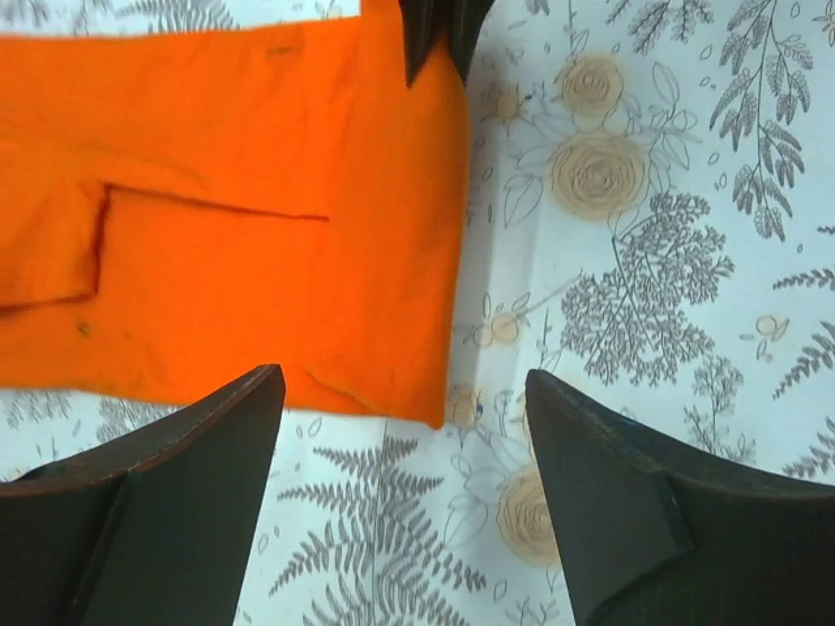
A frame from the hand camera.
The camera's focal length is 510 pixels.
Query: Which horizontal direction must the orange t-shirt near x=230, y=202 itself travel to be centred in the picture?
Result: Right.
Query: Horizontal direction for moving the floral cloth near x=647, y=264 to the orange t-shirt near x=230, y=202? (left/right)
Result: Left.
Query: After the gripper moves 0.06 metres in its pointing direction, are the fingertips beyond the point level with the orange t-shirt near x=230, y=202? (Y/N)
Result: N.
